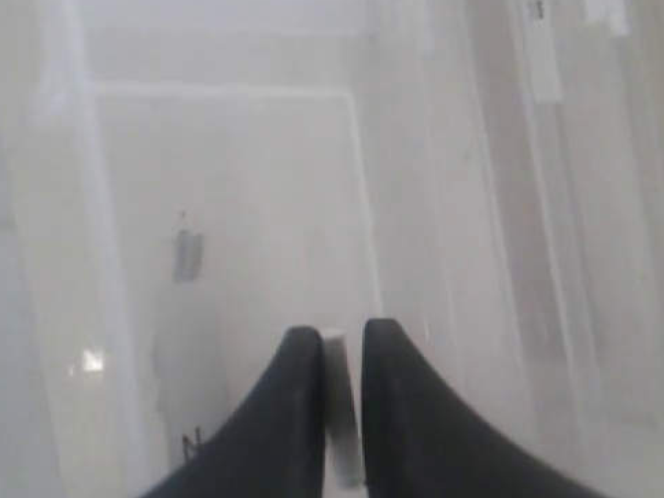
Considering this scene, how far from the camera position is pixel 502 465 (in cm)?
7.5

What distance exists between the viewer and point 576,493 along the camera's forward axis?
0.07 metres

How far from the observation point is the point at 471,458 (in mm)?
77

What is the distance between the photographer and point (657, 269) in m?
0.25
